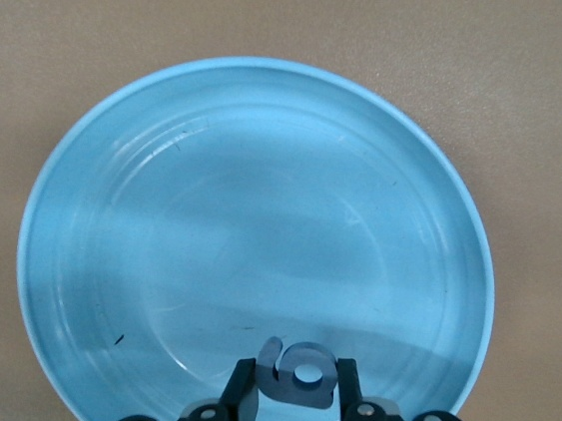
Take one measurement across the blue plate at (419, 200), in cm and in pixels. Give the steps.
True size ≈ 18.5 cm
Edge pixels: (19, 250), (484, 231)
Size in pixels = √((484 - 19)² + (250 - 231)²) = 465 px
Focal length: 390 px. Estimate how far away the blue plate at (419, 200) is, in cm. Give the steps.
Depth = focal length · true size / size in pixels = 390 · 18.5 / 465 = 15.5 cm
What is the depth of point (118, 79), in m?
0.162
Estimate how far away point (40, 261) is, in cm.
16.2
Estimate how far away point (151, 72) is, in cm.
16.1
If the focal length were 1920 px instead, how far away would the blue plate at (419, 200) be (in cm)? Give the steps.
Depth = focal length · true size / size in pixels = 1920 · 18.5 / 465 = 76.4 cm
